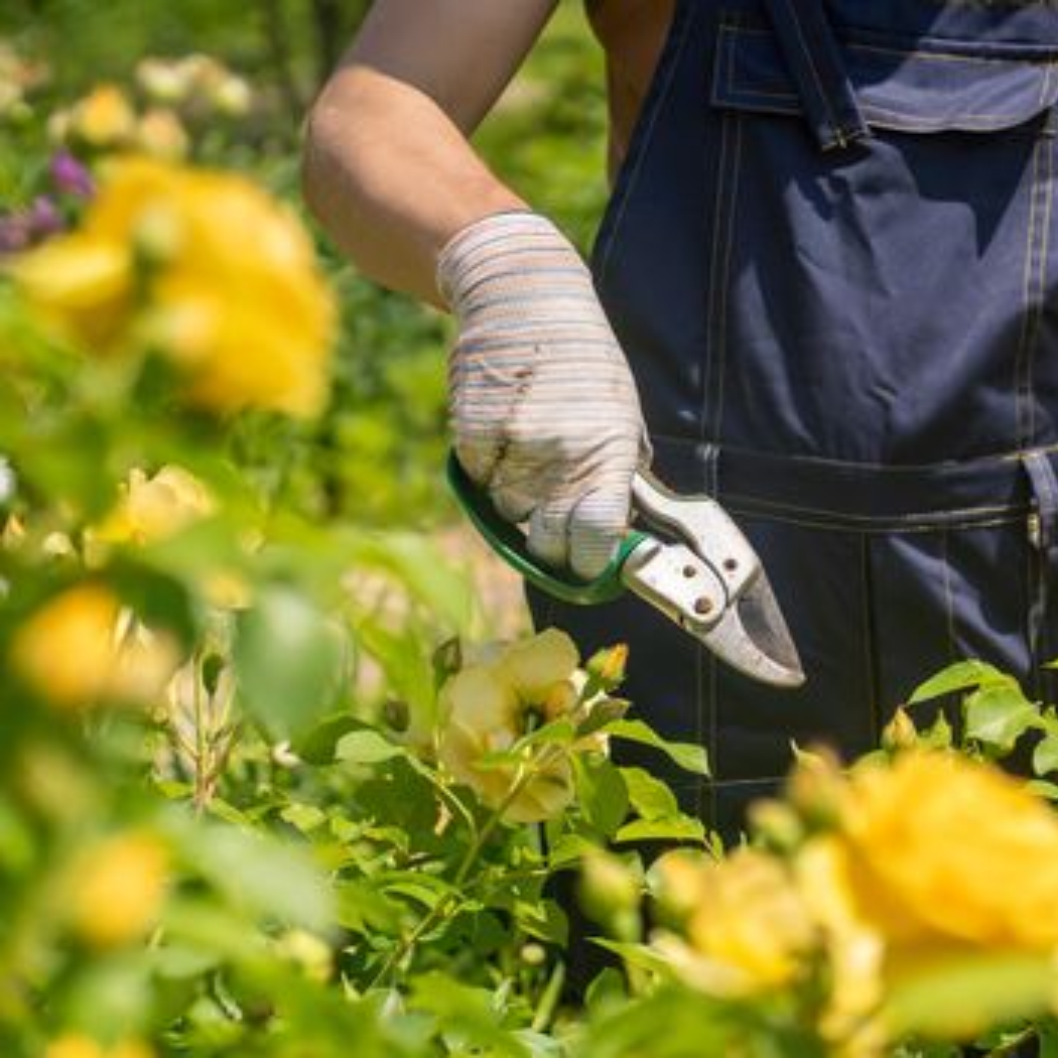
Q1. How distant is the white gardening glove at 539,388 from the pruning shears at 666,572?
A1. 0.4 ft

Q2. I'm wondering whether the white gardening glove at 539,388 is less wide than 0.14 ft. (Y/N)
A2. N

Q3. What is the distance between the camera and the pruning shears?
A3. 6.8 ft

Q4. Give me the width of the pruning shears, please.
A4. 0.2 ft

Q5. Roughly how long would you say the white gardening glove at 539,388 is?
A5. 0.7 ft

